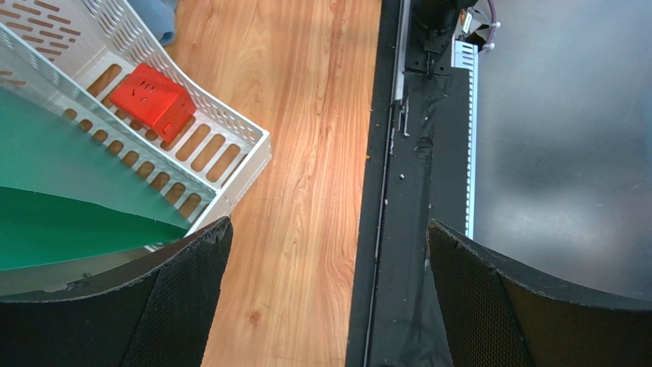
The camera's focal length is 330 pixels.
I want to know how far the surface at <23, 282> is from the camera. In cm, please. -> approximately 22.8 cm
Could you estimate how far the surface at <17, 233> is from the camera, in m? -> approximately 0.176 m
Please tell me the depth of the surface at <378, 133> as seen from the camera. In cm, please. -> approximately 48.2 cm
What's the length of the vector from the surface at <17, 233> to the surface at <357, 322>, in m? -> approximately 0.344 m
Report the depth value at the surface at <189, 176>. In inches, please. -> approximately 14.5 in
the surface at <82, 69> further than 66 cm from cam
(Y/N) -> N
